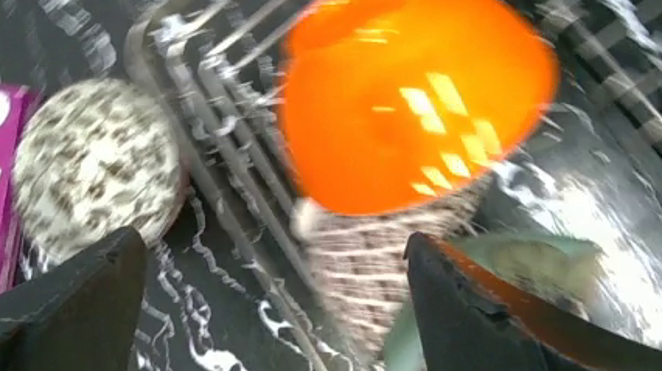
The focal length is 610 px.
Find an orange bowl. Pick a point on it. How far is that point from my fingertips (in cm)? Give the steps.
Where the fingertips would meet: pixel (278, 238), depth ≈ 14.9 cm
Orange bowl: pixel (417, 79), depth ≈ 21.3 cm
Forward = object depth - fingertip depth = 21.3 - 14.9 = 6.4 cm
Right of the fingertips ≈ 4.8 cm
Down from the fingertips ≈ -4.7 cm
Distance = sqrt(forward^2 + right^2 + down^2) = sqrt(6.4^2 + 4.8^2 + (-4.7)^2) = 9.3 cm
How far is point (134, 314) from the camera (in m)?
0.137
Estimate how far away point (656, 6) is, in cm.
32.8
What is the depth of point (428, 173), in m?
0.212
